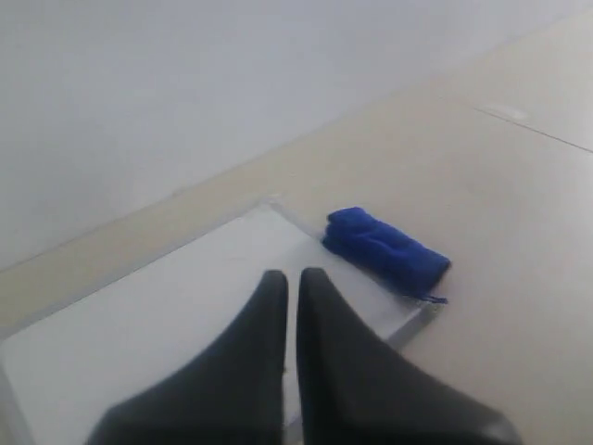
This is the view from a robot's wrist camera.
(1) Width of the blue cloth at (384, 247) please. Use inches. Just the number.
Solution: 2.5
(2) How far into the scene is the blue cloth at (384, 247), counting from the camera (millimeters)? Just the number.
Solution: 559
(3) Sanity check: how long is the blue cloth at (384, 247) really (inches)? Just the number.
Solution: 6.2
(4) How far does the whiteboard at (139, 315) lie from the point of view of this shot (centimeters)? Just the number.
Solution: 53.7
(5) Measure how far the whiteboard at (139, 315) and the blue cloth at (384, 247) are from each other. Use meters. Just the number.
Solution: 0.302
